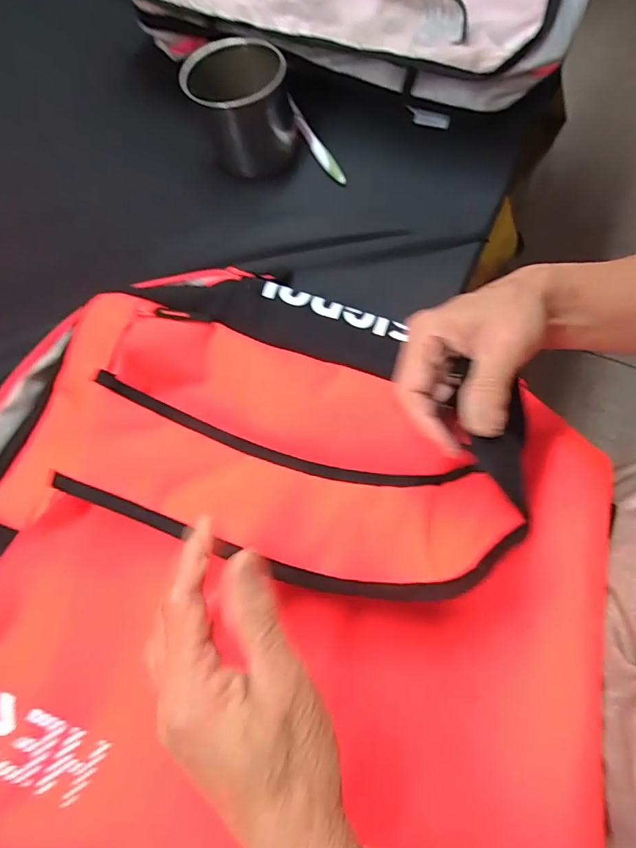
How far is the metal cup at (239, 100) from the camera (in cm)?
52.4
